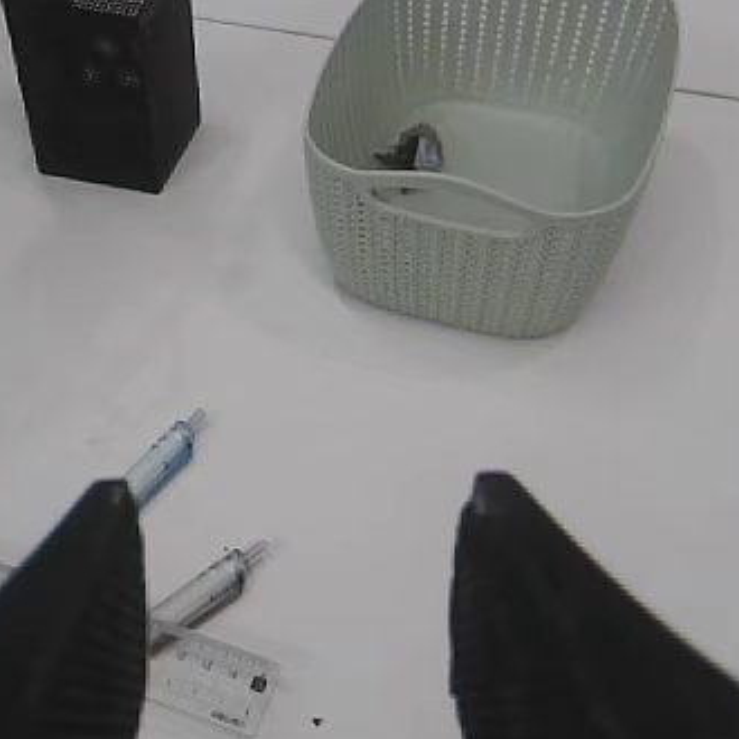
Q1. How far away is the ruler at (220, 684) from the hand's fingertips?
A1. Approx. 302 mm.

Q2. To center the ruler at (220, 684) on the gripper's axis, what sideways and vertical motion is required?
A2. 23 mm to the left and 224 mm down.

